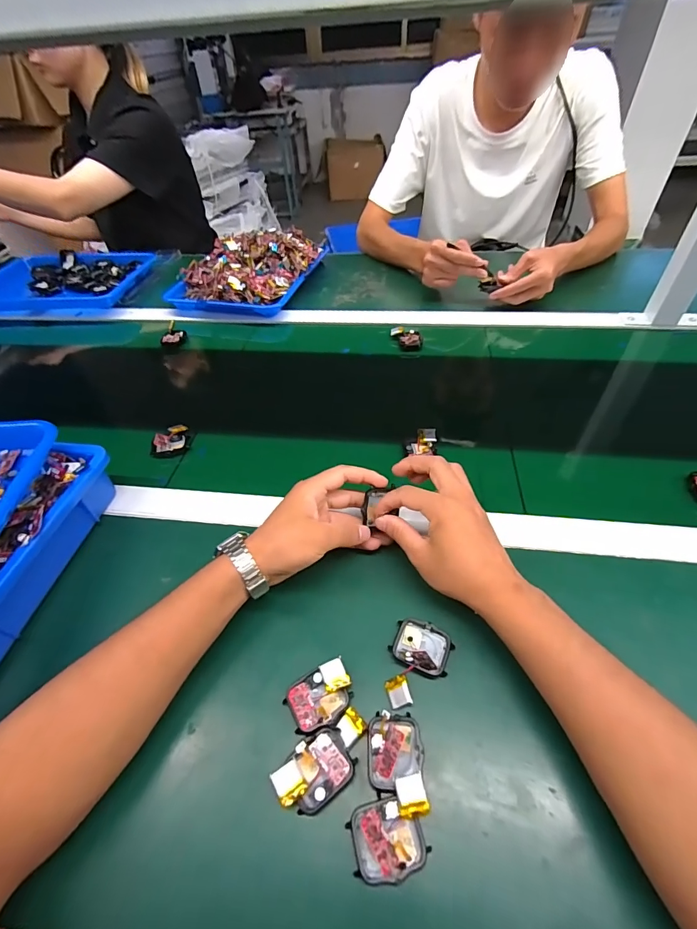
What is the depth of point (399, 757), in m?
0.274
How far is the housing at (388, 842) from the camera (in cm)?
25.6
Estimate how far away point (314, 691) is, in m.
0.303
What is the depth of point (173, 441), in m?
0.518
